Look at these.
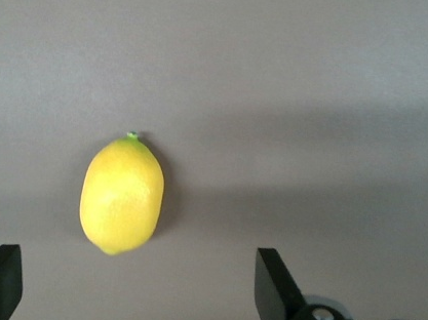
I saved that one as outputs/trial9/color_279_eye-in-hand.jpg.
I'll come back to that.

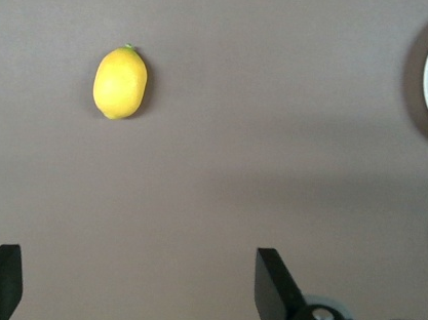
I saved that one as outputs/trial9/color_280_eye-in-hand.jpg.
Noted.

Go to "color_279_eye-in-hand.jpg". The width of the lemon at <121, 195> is 2.4 inches.
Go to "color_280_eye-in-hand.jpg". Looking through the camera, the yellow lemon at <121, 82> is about 18.4 inches away.
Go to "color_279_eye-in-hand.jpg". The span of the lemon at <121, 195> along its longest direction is 3.8 inches.
